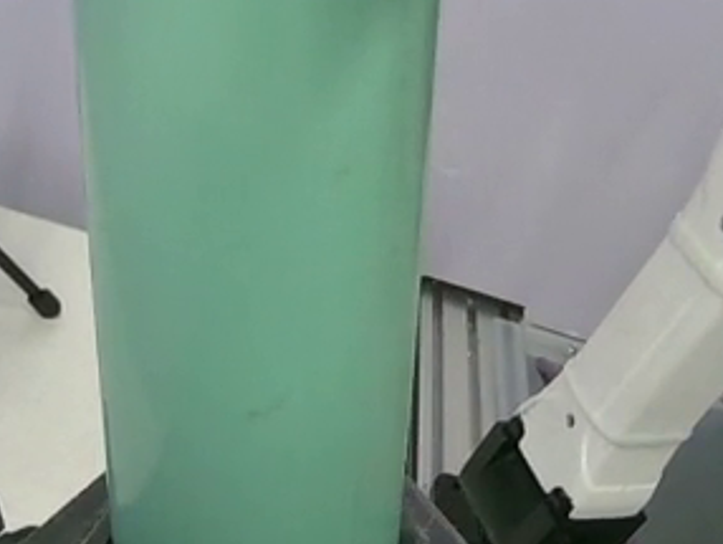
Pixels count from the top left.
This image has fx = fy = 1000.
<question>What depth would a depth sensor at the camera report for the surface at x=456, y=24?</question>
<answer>702mm</answer>
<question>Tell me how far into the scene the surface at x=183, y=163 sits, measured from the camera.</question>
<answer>85mm</answer>
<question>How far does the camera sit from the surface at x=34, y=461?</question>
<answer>576mm</answer>
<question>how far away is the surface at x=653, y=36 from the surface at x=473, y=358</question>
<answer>262mm</answer>
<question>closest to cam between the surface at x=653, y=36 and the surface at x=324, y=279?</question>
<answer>The surface at x=324, y=279</answer>
